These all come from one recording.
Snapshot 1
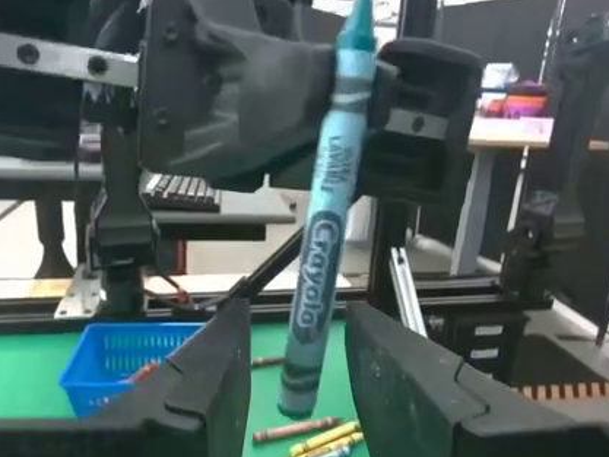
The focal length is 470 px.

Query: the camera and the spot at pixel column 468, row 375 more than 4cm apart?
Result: yep
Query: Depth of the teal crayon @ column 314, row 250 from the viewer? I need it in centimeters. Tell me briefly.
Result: About 9.9cm.
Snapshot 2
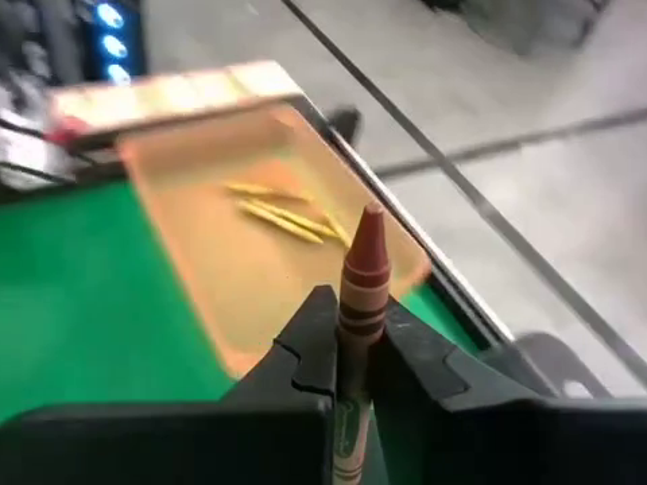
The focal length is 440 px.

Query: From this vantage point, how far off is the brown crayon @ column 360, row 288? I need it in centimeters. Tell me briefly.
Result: It's 7.7cm away.
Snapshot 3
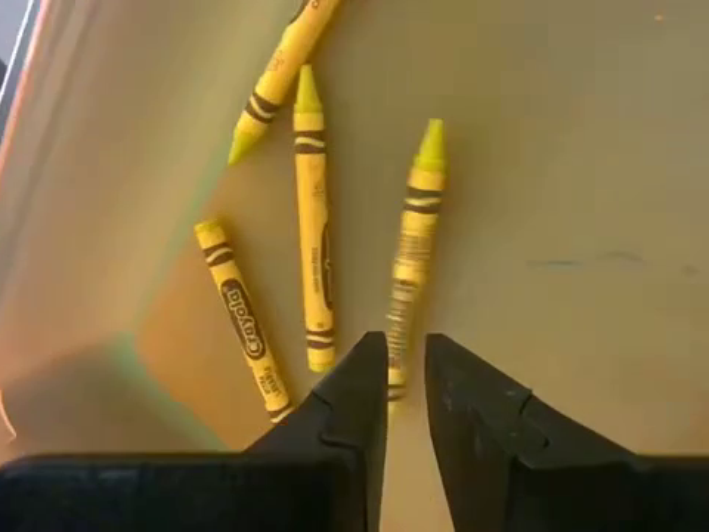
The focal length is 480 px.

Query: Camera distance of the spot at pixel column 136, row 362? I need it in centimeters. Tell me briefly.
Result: 18.9cm or so.
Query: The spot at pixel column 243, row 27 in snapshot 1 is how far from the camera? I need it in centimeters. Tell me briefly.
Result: It's about 13.9cm away.
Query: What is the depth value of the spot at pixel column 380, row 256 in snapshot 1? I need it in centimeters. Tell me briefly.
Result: Somewhere near 66.4cm.
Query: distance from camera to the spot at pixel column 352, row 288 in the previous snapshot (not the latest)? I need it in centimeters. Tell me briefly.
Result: Maybe 7.8cm.
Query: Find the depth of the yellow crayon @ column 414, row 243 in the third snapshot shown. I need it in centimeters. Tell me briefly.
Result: That's 13.6cm.
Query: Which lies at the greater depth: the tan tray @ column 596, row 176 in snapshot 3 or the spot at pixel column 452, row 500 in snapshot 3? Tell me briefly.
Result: That's the tan tray @ column 596, row 176 in snapshot 3.
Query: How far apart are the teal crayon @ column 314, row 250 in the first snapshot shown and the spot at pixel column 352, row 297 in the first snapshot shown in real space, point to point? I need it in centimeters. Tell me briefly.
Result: Somewhere around 62.8cm.
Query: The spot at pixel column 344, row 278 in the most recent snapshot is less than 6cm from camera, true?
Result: nope
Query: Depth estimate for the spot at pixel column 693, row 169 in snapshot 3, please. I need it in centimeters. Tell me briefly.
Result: Estimated at 11.0cm.
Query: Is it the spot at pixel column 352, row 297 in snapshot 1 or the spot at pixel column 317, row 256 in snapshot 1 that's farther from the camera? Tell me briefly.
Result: The spot at pixel column 352, row 297 in snapshot 1 lies farther out.
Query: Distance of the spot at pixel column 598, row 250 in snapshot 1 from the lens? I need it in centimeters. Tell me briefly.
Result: Roughly 252.9cm.
